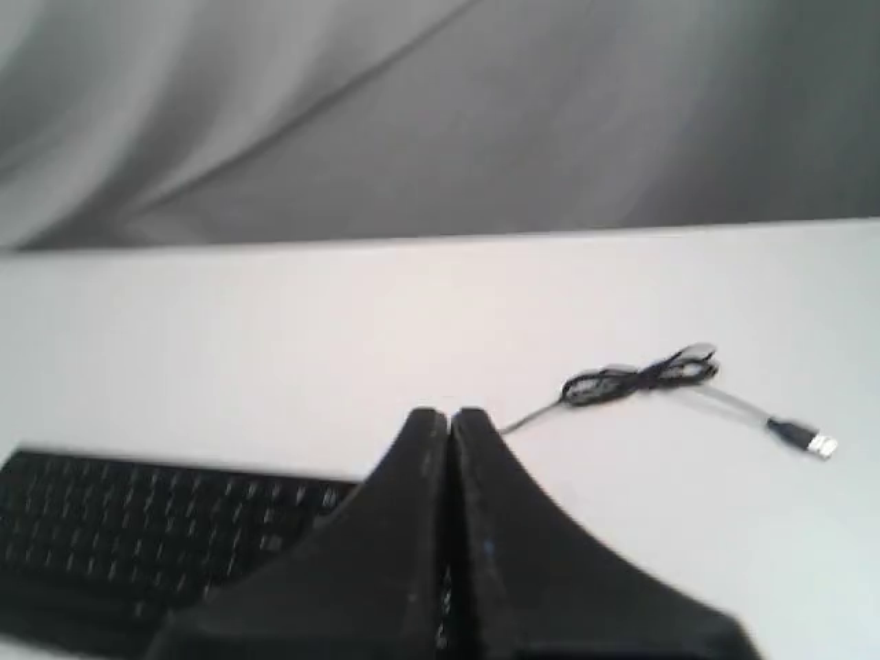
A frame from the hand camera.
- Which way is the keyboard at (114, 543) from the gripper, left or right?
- left
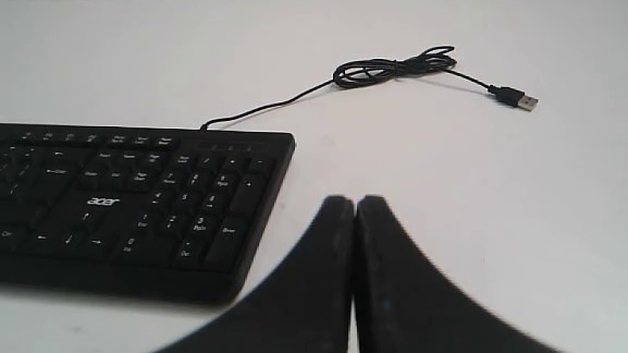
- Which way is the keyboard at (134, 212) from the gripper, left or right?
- left
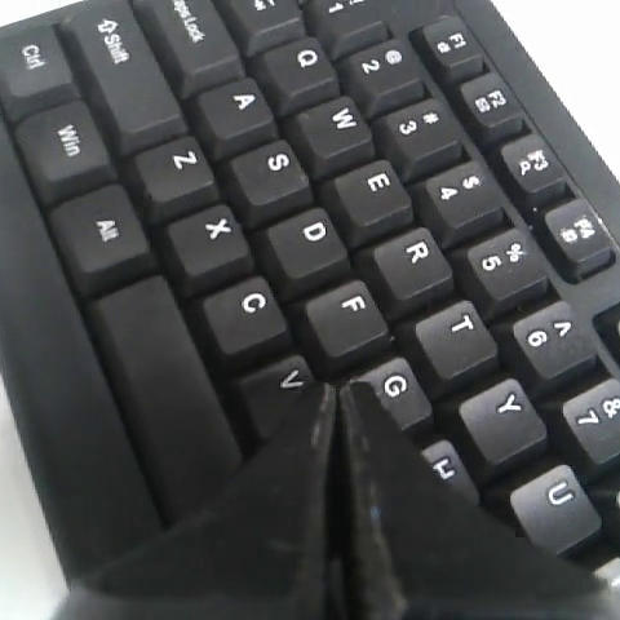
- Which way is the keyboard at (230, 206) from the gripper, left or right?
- left
